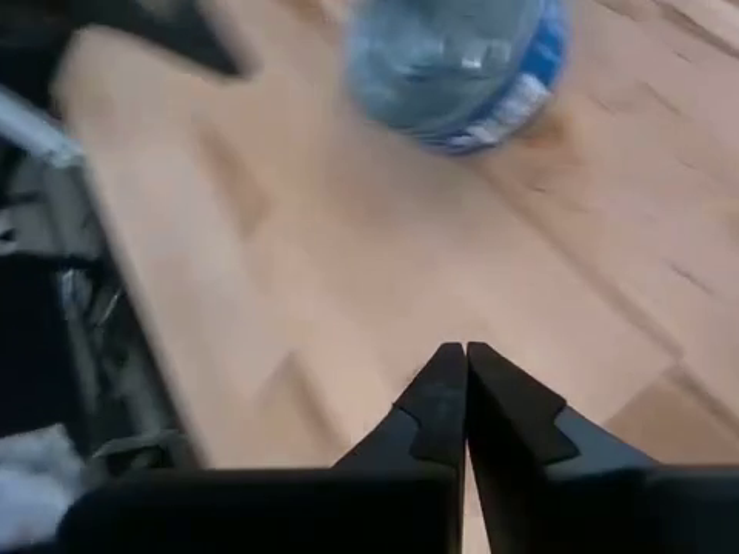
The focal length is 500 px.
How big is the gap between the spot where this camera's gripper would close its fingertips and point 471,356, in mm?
13

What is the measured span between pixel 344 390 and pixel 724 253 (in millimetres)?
161

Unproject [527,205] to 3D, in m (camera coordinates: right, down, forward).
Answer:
(0.060, -0.027, 0.186)

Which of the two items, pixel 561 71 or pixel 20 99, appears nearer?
pixel 561 71

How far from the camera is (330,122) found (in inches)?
10.31

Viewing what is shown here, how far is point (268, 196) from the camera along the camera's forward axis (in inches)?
11.27

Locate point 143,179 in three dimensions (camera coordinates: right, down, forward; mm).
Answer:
(-163, -71, 383)

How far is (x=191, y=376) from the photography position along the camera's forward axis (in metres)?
0.309

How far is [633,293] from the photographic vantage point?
157mm

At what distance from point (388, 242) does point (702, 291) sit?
0.126m

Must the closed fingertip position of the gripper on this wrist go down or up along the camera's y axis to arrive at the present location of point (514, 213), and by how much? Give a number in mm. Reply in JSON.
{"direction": "up", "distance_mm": 44}

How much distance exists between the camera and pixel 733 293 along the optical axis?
0.139 metres

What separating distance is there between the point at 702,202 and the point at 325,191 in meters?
0.168

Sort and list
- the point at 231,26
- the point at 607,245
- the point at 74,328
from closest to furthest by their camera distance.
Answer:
1. the point at 607,245
2. the point at 231,26
3. the point at 74,328

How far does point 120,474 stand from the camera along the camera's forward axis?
261 mm

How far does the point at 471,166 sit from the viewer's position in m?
0.203

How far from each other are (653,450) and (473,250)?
0.095 m

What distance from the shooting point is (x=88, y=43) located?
0.489 metres

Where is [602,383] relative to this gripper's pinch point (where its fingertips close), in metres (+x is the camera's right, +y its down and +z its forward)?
(0.056, 0.017, 0.053)

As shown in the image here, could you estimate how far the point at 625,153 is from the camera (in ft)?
0.539

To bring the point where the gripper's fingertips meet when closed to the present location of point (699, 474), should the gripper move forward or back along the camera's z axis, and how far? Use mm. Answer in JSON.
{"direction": "back", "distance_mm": 74}

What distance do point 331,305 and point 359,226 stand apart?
40mm

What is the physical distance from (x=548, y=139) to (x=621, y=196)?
36 mm

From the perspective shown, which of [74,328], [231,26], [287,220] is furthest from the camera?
[74,328]

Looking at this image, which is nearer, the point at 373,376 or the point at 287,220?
the point at 373,376

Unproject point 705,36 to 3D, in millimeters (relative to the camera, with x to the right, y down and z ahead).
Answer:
(110, -79, 152)

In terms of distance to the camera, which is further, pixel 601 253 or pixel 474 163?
pixel 474 163
